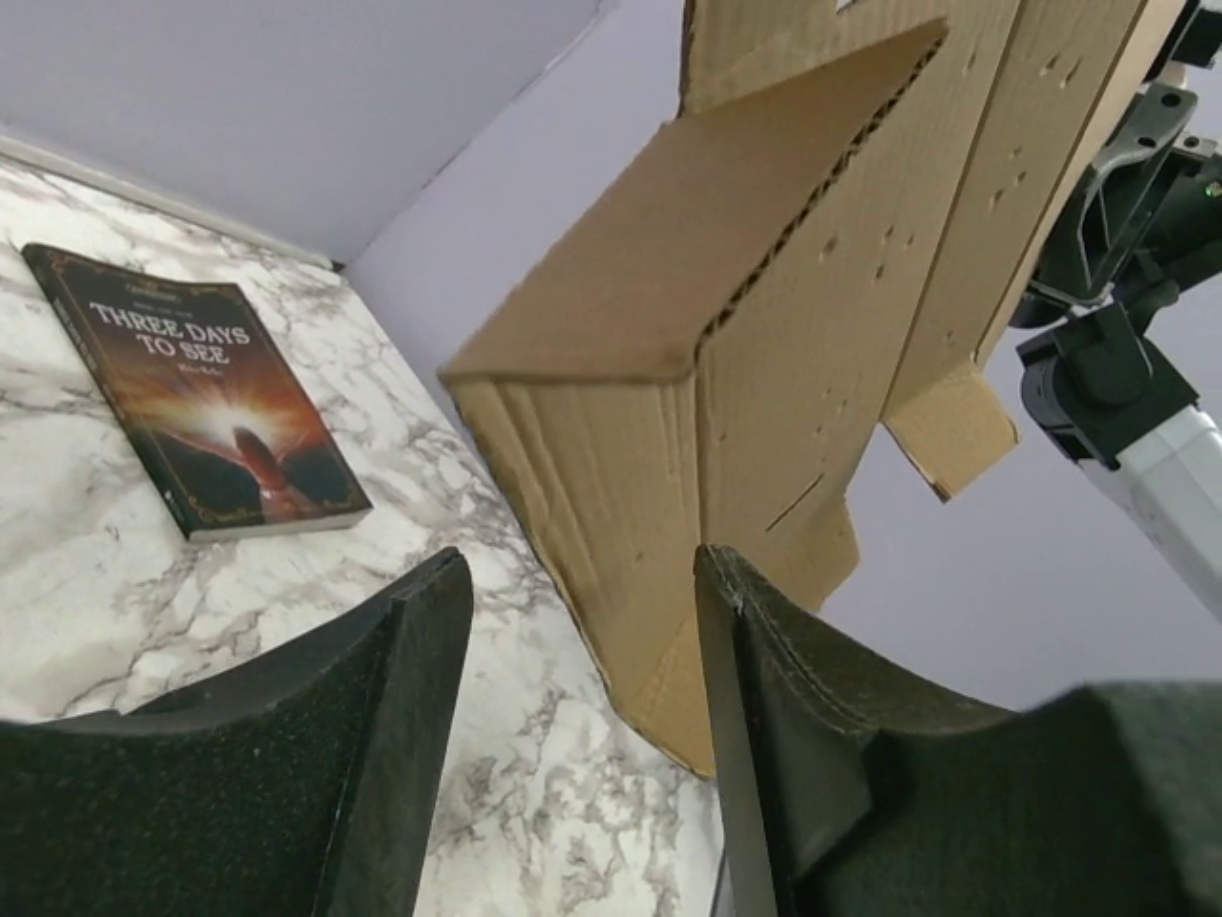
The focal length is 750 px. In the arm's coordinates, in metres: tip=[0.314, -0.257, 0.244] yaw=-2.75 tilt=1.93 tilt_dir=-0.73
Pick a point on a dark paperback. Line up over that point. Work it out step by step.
Dark paperback: pixel (197, 390)
Where the gripper would land: below the image
Error right in the image ≈ -0.142 m
Error up in the image ≈ 0.324 m
Image right, in the arm's axes = (cos(yaw), sin(yaw)) = (cos(-2.75), sin(-2.75)) = (-0.924, -0.382)
Image up, in the arm's axes = (-sin(yaw), cos(yaw)) = (0.382, -0.924)
Move = error right × image right + error up × image up = -0.142 × (-0.924, -0.382) + 0.324 × (0.382, -0.924) = (0.255, -0.245) m
Target = tip + move = (0.314, -0.257) + (0.255, -0.245) = (0.569, -0.502) m
Length of the move = √(0.255² + (-0.245)²) = 0.354 m
Lined up to begin with (within 0.02 m)? 0.354 ≥ 0.02, so no
